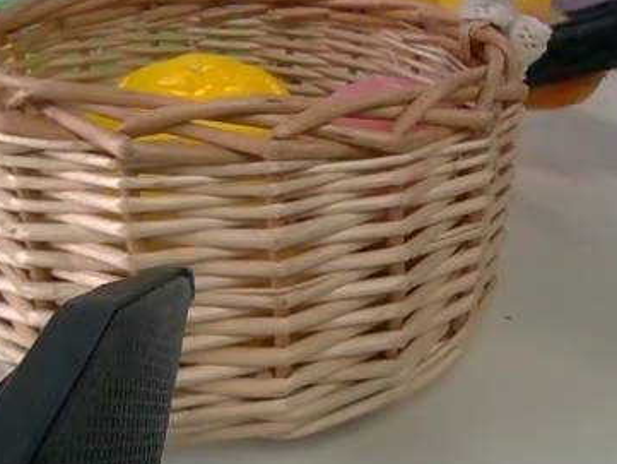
Distance of the basket at (x=241, y=261) from the lens? Tell me briefly. -> 16.1 centimetres from the camera.
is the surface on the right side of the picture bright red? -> no, it's a pale whitish grey.
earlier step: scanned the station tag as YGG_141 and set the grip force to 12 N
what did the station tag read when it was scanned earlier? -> it read YGG_141
Q: distance between the spot at pixel (x=19, y=35) and the basket at (x=241, y=261)? Tell me briefly. -> Straight line: 14.1 centimetres.
What's the depth of the spot at pixel (x=55, y=194) in this frame? Tell me briefly. -> 16.2 centimetres, roughly.
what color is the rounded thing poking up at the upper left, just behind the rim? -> it's yellow.
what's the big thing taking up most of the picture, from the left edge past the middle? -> it's a woven wicker basket.
